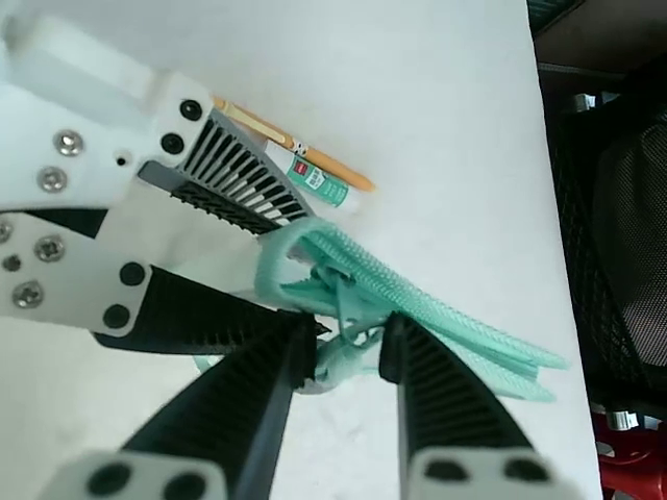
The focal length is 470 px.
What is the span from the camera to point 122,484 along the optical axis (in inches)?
2.87

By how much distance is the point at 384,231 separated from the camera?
396mm

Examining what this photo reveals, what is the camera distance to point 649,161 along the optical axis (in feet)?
1.740

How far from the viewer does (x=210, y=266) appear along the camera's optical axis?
1.057ft

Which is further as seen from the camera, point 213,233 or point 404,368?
point 213,233

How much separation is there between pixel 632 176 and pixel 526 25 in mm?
211

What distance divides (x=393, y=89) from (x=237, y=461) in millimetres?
377

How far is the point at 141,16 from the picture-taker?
1.015 ft

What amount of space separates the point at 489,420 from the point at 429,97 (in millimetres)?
383

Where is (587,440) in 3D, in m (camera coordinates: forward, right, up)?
(0.509, 0.279, -0.212)

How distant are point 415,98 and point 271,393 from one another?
37.0 cm

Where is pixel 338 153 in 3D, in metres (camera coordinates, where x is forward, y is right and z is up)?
(0.378, 0.009, 0.071)

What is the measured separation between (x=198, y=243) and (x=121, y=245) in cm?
4.8

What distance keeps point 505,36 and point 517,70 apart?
3.5cm

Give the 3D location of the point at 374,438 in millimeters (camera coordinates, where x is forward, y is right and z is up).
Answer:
(377, 38, -155)

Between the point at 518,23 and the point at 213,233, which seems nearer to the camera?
the point at 213,233

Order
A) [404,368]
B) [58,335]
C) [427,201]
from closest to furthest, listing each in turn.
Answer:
1. [404,368]
2. [58,335]
3. [427,201]

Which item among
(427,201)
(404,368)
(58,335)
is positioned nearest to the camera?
(404,368)

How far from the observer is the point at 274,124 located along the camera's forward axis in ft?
1.159

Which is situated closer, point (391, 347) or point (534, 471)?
point (534, 471)

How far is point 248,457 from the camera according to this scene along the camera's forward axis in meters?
0.082

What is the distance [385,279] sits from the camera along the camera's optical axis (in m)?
0.144

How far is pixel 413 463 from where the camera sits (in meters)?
0.077
